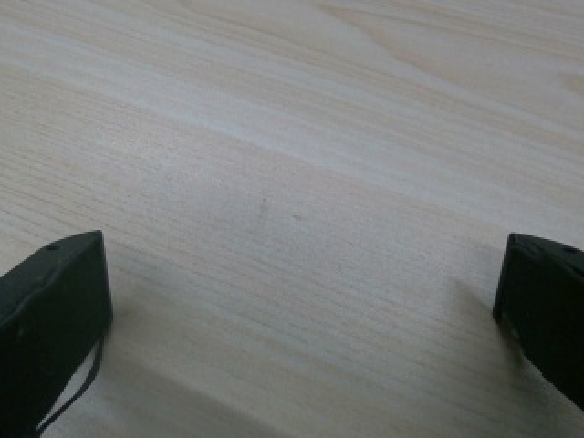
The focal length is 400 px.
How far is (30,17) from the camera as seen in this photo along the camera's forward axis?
5.83 inches

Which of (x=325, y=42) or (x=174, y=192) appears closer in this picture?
(x=174, y=192)

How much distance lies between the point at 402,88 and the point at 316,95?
30 millimetres

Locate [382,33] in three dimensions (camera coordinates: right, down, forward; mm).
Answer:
(34, -71, 153)

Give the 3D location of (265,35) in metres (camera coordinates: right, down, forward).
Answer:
(-0.010, -0.070, 0.150)

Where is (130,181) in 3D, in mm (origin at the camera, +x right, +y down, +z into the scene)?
(-49, -11, 118)

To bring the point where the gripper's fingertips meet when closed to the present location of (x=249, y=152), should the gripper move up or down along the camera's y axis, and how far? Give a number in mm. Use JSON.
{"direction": "up", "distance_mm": 30}

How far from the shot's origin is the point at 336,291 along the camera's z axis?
107mm

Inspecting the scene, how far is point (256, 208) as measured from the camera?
0.116 m

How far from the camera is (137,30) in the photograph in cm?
14.8

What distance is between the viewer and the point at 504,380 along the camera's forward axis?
0.327 feet

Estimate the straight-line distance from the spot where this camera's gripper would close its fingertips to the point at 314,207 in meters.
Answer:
0.014

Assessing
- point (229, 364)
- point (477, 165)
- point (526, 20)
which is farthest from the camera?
point (526, 20)

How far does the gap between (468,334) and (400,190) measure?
0.044 metres

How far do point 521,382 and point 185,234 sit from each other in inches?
3.70

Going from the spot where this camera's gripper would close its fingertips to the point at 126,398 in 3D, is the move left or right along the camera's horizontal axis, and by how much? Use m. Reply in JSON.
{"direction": "left", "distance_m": 0.041}

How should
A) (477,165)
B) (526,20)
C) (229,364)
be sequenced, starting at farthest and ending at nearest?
(526,20) → (477,165) → (229,364)

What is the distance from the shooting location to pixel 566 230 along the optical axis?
120mm

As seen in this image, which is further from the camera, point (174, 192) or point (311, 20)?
point (311, 20)

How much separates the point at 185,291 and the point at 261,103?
0.069 meters

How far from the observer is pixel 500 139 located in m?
0.133

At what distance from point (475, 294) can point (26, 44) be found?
0.574ft

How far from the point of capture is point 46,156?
0.120 meters

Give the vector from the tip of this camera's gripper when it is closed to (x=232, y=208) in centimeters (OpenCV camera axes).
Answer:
(-1.9, -1.1, 0.3)

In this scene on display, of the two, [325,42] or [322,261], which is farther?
[325,42]

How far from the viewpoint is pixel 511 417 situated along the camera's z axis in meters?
0.097

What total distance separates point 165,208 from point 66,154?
0.039m
